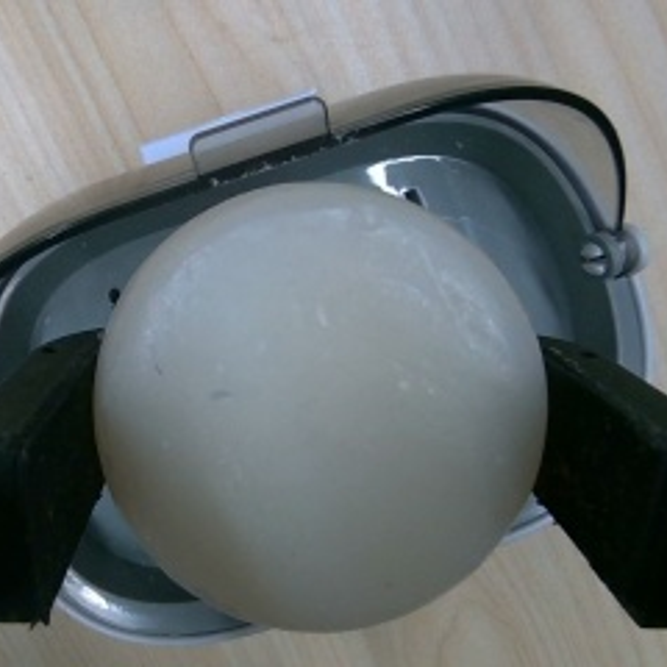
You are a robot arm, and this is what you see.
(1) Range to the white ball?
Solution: approx. 0.076 m
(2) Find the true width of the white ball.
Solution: approx. 0.060 m
